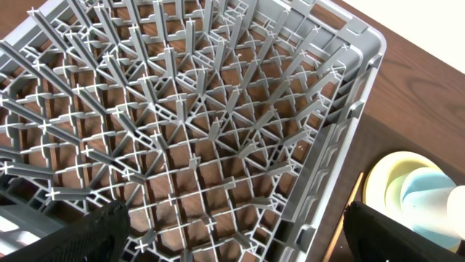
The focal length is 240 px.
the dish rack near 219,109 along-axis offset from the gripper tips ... 291 mm
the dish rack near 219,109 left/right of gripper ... left
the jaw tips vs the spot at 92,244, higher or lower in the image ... higher
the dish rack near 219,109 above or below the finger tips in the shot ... above
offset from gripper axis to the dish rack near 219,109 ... left by 25 mm / down by 66 mm
